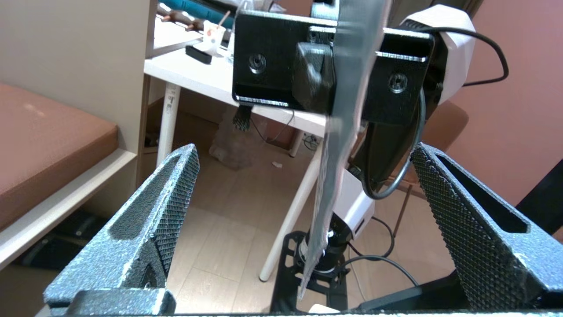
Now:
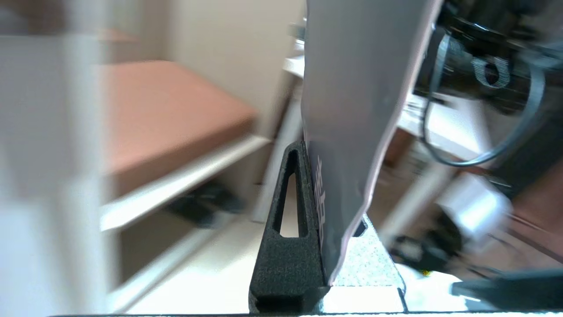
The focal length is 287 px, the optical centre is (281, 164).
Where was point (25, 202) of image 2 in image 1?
out of view
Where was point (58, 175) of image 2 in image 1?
out of view
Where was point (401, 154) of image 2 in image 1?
[291, 135]
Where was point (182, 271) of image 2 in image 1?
out of view
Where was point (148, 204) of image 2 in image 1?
out of view
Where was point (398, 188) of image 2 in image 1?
[294, 168]
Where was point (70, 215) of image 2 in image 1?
out of view
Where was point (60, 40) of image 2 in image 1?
out of view
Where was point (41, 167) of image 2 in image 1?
out of view
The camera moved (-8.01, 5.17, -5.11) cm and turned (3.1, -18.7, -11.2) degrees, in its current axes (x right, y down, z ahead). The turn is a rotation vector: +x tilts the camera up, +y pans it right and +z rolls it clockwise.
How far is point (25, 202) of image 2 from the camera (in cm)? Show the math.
In image 1: out of view, so can't triangulate
Depth by eye ≈ 28.4 cm
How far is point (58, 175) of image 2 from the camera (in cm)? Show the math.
In image 1: out of view, so can't triangulate
Depth by eye ≈ 30.0 cm
